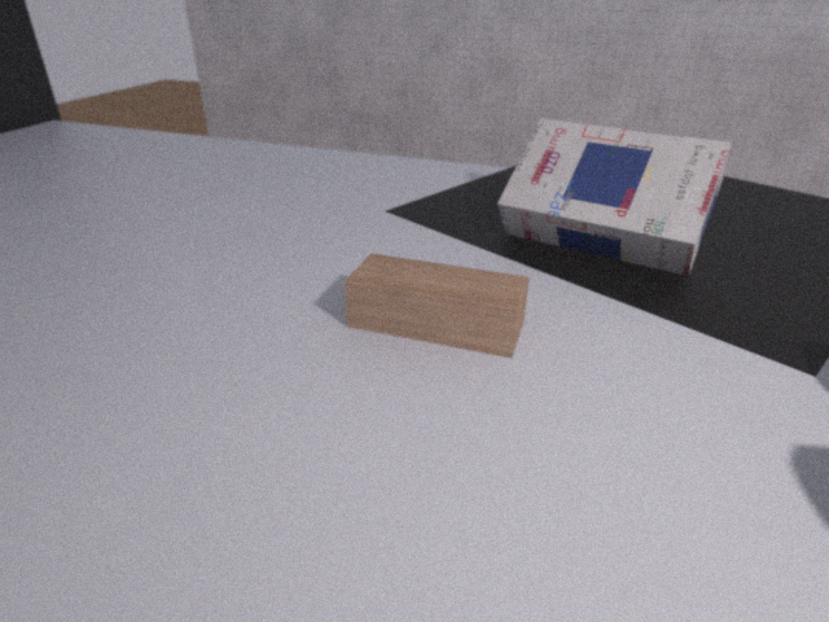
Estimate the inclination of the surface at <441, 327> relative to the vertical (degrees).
0°

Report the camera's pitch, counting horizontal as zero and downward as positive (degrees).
31°

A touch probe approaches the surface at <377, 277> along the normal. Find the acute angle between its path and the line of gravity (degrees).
0°

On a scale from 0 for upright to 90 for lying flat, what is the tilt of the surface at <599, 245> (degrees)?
34°

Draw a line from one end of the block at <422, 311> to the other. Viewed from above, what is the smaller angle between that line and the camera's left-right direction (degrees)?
19°

